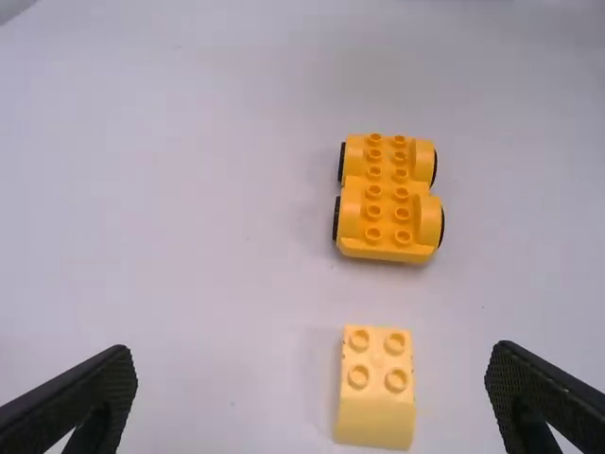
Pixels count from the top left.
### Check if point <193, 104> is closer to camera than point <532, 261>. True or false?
false

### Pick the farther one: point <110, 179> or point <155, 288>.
point <110, 179>

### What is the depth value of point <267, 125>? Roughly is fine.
0.29 m

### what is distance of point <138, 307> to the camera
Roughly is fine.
0.20 m

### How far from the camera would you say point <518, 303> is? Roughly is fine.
0.20 m

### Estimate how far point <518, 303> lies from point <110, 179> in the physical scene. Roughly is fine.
0.27 m

